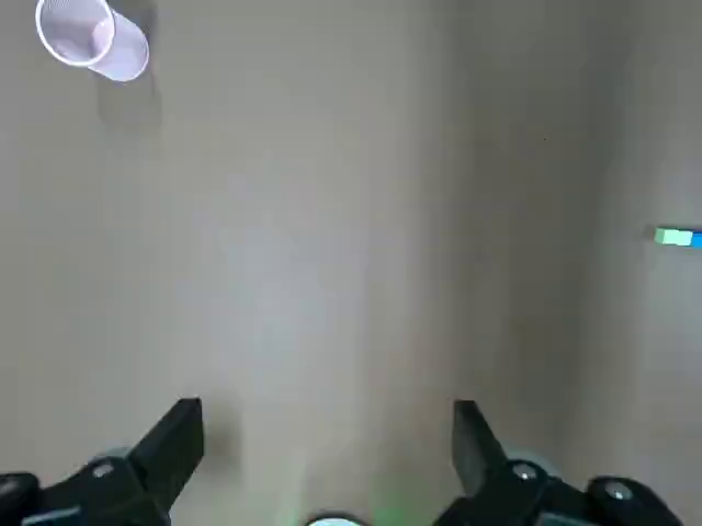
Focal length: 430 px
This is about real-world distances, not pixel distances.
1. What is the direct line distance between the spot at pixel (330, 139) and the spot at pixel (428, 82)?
16 cm
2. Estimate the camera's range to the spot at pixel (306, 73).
61 cm
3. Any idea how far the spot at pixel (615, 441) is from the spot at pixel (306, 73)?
77 cm
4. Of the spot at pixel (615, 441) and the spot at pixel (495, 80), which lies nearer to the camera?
the spot at pixel (495, 80)
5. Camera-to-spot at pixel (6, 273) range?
67 cm
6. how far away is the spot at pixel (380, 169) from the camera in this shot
63 cm
